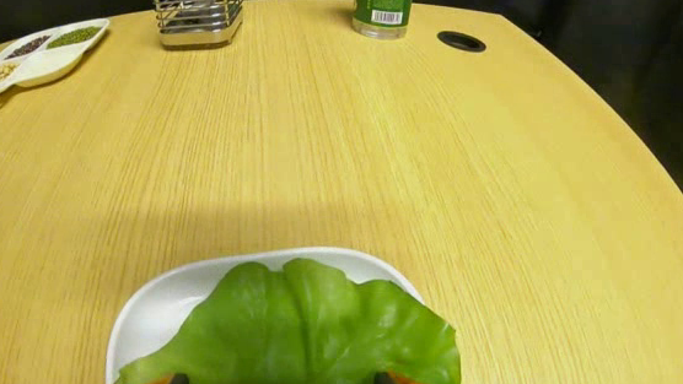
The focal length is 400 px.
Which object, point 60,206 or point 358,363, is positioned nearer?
point 358,363

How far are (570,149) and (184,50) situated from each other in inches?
14.93

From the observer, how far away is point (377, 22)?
0.393 metres

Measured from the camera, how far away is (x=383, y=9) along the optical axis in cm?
37.9

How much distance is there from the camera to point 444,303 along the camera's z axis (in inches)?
7.32

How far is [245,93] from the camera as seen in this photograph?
1.020 feet

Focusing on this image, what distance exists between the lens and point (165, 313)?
16.2cm

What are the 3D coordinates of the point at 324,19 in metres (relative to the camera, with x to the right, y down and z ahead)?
(-0.014, -0.243, 0.451)

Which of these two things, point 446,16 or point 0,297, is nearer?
point 0,297

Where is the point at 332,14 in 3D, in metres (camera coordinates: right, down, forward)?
(-0.005, -0.260, 0.466)

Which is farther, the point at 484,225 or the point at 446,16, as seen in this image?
the point at 446,16

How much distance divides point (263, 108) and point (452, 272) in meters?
0.192

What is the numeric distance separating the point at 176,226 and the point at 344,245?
0.305 feet

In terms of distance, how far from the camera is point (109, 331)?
0.157 metres

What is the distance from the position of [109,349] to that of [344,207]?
14.9cm

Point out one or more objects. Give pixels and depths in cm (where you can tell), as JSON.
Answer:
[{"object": "white tray", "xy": [155, 309], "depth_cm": 16.2}, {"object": "wire caddy", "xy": [198, 3]}, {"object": "lettuce leaf", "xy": [290, 358], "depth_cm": 13.0}]

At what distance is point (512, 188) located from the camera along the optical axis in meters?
0.251

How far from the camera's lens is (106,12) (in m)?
0.491
